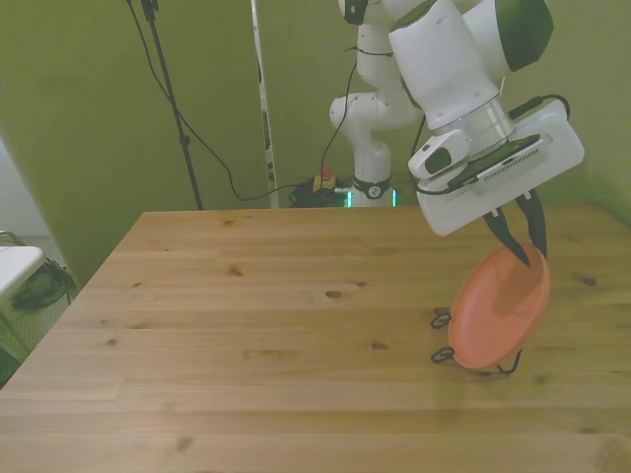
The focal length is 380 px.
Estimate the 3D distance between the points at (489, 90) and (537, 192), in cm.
14.5
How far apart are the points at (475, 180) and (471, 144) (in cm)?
5.4
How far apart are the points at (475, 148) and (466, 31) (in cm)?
12.4
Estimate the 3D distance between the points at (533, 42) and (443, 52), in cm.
13.1
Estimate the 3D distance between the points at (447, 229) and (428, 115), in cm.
14.2
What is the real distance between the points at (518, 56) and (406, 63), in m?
0.148
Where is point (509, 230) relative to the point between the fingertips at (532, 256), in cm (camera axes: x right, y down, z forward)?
-4.1, -3.5, -1.9
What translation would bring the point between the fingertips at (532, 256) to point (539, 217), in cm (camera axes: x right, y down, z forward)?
-0.6, -5.1, -2.6
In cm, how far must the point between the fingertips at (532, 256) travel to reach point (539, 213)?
6.3
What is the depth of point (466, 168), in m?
0.460
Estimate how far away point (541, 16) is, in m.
0.437
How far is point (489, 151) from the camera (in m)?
0.443
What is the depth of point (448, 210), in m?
0.477
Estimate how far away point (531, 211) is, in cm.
47.9
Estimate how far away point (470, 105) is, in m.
0.418
